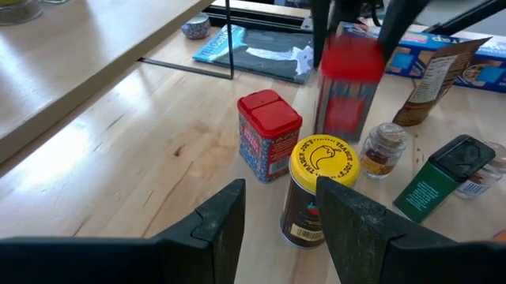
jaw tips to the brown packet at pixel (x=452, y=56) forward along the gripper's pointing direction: 0.21 m
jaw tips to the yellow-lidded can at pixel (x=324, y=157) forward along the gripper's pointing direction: 0.07 m
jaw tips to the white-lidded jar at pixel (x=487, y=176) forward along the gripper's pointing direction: 0.14 m
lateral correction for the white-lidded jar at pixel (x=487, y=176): right
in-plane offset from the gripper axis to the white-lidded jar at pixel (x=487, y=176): 0.23 m right, 0.06 m down
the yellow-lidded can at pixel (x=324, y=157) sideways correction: 0.04 m right
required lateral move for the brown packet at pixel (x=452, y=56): right
